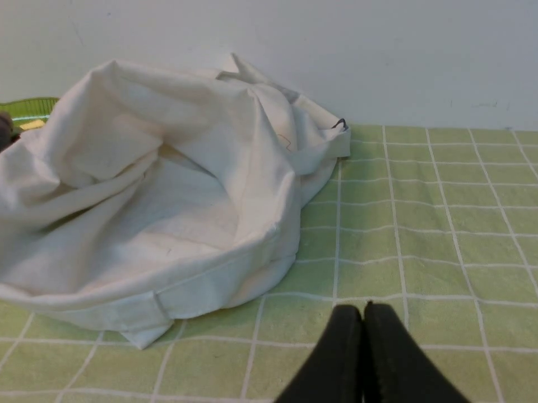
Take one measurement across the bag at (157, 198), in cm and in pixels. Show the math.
Actual size ≈ 17.8 cm
Edges: (25, 131), (291, 266)
Size in the image = √((291 - 25)² + (266 - 131)²) = 298 px
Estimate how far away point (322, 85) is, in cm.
53.0
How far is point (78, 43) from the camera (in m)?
0.521
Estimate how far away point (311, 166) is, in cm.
40.8
